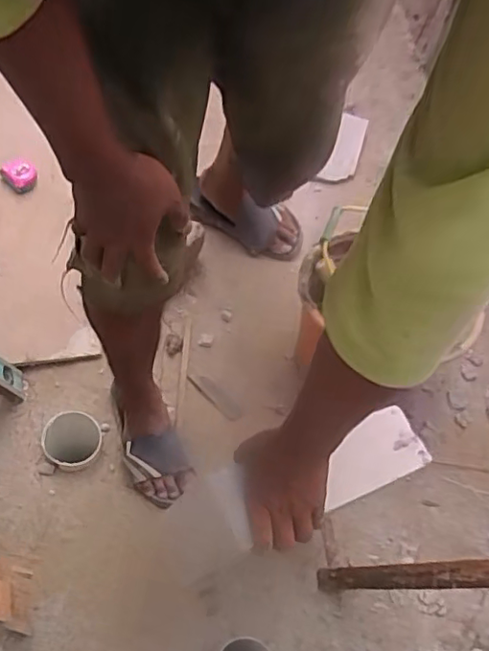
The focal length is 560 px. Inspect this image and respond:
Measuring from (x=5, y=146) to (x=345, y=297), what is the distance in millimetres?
1234

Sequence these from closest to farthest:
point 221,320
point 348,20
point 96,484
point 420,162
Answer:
1. point 420,162
2. point 348,20
3. point 96,484
4. point 221,320

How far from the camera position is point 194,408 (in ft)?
3.758

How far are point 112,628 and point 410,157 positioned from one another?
0.870m

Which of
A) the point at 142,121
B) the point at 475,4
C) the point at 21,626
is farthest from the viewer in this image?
the point at 21,626

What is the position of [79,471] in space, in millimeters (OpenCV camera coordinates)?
(-320, 281, 1021)

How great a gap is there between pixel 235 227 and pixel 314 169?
0.479 m

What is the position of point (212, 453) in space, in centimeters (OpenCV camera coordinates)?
(-6.6, 25.9, 110.7)

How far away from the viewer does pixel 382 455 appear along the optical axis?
83.1 cm

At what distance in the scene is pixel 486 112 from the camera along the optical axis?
1.061 ft

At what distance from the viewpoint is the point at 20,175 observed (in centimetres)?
135.4

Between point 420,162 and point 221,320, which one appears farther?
point 221,320

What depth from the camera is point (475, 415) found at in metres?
1.255

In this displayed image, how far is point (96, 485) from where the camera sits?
101.7 cm

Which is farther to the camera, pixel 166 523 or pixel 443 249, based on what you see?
pixel 166 523

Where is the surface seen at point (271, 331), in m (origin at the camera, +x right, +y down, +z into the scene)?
(0.048, 0.027, 1.262)

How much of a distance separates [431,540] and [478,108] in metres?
0.942

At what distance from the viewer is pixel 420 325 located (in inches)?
16.23

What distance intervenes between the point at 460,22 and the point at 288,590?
90.8 centimetres

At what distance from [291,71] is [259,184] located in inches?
5.47

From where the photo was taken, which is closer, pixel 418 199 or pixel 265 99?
pixel 418 199

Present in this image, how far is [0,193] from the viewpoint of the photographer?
52.92 inches

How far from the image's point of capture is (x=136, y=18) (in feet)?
1.864
